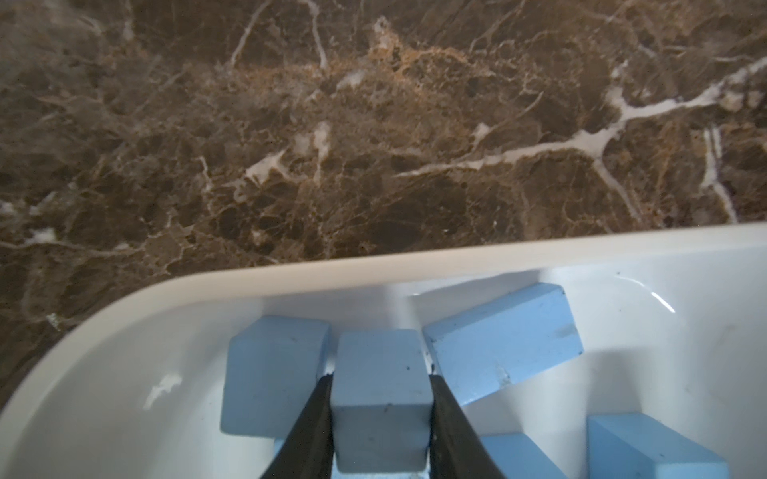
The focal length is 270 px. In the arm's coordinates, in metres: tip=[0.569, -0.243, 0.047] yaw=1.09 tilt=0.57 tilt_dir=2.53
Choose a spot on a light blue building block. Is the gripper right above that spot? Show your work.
Light blue building block: pixel (382, 398)
Spot straight below the gripper: (381, 390)
Offset right in the picture ≈ -0.001 m
Offset up in the picture ≈ 0.006 m, ignoring height (the point only appears below the landing spot because of the viewpoint)
Picture right, in the arm's axes = (cos(yaw), sin(yaw)) = (cos(1.09), sin(1.09)) = (0.462, 0.887)
Picture up, in the arm's axes = (-sin(yaw), cos(yaw)) = (-0.887, 0.462)
Move = offset right * picture right + offset up * picture up = -0.001 * (0.462, 0.887) + 0.006 * (-0.887, 0.462) = (-0.006, 0.002) m
Goal = tip + move = (0.569, -0.243) + (-0.006, 0.002) = (0.563, -0.241) m
Distance to move = sqrt((-0.006)^2 + 0.002^2) = 0.006 m
Lined up (within 0.02 m)? 0.006 < 0.02, so yes
